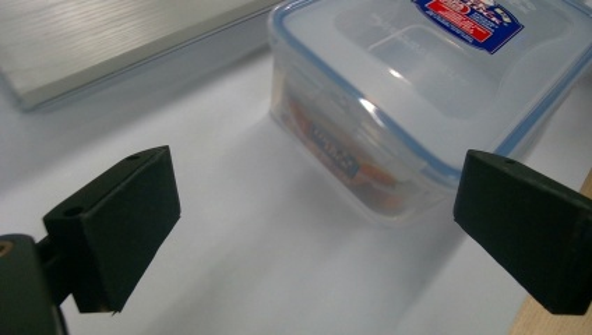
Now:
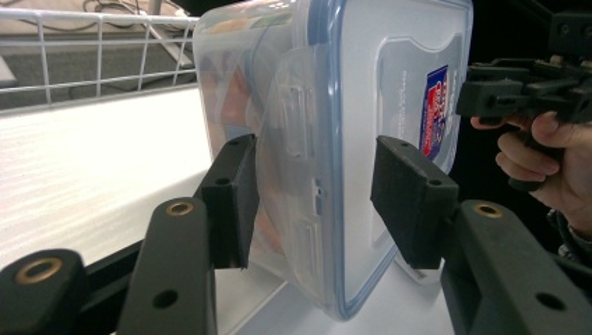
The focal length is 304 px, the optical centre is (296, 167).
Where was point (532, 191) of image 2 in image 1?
out of view
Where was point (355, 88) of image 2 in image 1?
out of view
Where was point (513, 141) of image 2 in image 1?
out of view
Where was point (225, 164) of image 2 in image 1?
on the gripper
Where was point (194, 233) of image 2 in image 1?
on the gripper
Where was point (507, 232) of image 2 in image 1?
on the gripper
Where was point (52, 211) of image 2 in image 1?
out of view
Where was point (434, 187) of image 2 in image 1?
on the gripper
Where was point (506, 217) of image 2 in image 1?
on the gripper
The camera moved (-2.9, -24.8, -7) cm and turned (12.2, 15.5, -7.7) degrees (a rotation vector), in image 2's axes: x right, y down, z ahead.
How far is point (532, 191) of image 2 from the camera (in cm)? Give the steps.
Same point in image 1: out of view, so can't triangulate
Depth ≈ 26.3 cm
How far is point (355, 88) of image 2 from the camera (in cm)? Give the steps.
Same point in image 1: out of view, so can't triangulate
Depth ≈ 11.2 cm
